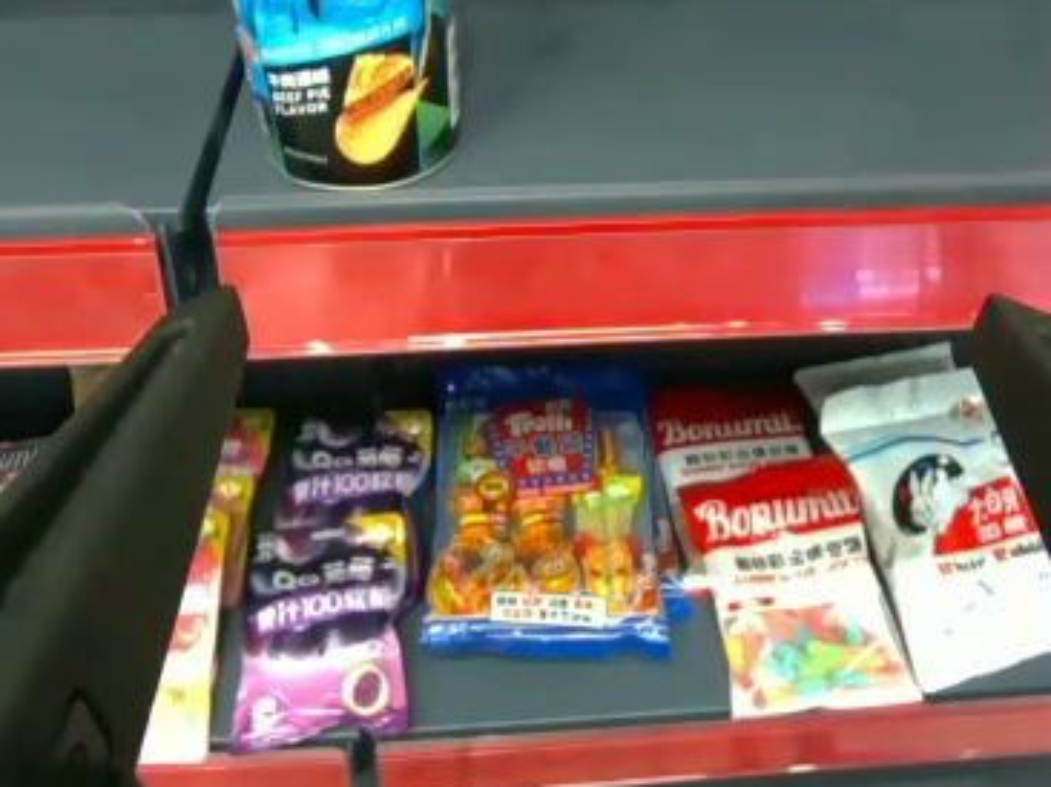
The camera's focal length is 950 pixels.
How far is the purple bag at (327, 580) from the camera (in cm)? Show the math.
True size ≈ 11.5 cm
Endpoints: (247, 574), (413, 588)
Apparent size = sqrt((413 - 247)^2 + (588 - 574)^2) = 167 px
Distance = focal length * true size / apparent size = 950 * 11.5 / 167 = 65.4 cm
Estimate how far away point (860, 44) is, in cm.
36.4
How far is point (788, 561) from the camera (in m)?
0.627
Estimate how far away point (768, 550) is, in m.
0.631
